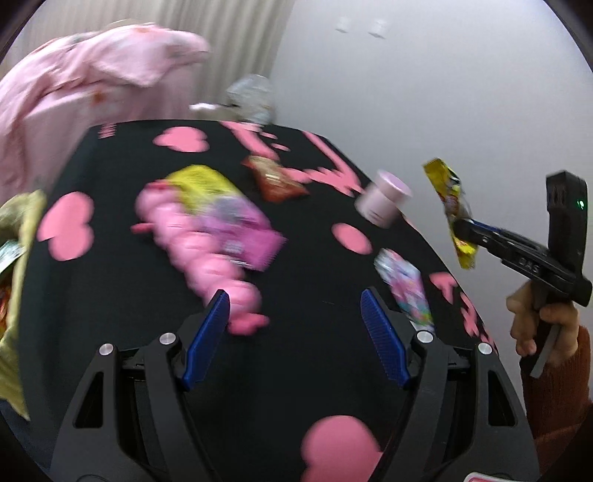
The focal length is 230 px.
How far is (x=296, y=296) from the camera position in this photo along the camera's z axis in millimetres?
185

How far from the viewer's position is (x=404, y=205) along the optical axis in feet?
2.461

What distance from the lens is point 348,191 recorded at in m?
0.356

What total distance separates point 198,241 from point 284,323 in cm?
8.9

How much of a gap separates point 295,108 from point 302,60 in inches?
14.54

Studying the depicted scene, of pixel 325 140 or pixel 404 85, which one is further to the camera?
pixel 404 85

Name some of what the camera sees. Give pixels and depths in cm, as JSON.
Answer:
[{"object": "red packet", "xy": [274, 179], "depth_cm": 26.7}, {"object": "table", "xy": [315, 267], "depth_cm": 21.6}, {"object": "colourful packet", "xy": [408, 289], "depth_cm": 22.6}, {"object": "yellow-and-purple wrapper", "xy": [229, 218], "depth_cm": 19.8}, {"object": "pink cup", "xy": [384, 203], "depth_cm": 29.6}, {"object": "pink caterpillar toy", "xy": [199, 256], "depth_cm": 15.2}]

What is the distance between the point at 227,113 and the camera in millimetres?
1752

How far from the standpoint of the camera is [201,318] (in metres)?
0.086

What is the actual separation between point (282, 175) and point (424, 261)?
0.794 ft

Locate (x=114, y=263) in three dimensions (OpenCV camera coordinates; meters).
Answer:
(-0.142, 0.021, 0.138)

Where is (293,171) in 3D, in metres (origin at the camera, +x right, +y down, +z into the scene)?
(-0.001, -0.097, 0.332)

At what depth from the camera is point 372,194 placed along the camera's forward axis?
1.006 feet

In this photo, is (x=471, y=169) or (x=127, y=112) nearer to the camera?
(x=127, y=112)

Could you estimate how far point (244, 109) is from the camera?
5.091 feet

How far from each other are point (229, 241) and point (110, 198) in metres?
0.142

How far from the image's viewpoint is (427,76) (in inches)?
20.95

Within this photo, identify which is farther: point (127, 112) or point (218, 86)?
point (218, 86)
